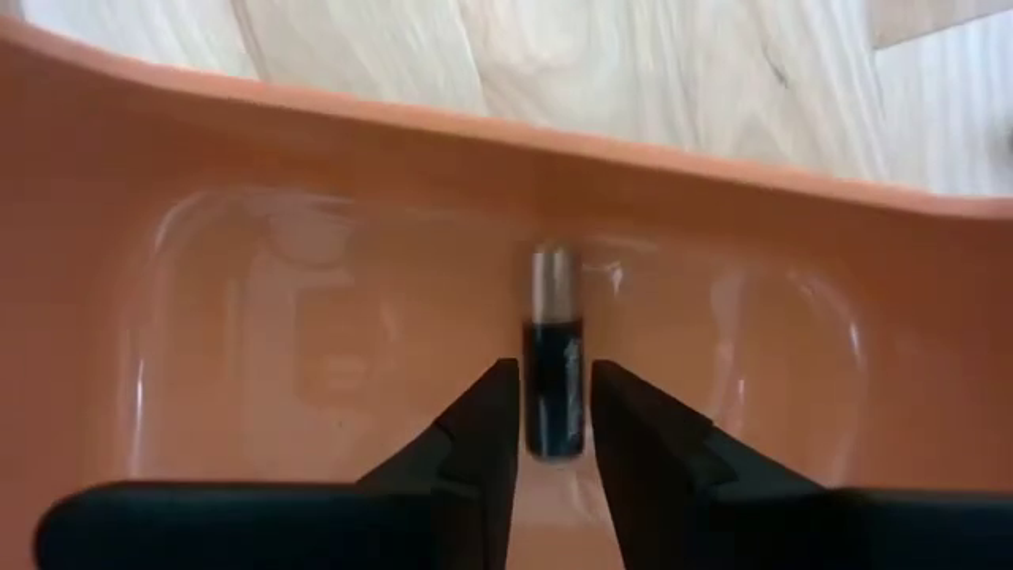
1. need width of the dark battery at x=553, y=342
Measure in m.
The dark battery at x=553, y=342 is approximately 0.013 m in width.
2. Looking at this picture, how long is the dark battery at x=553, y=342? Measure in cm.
Measured end to end, the dark battery at x=553, y=342 is approximately 4.9 cm.
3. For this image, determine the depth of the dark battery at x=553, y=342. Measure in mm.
Relative to the camera, the dark battery at x=553, y=342 sits at a depth of 117 mm.
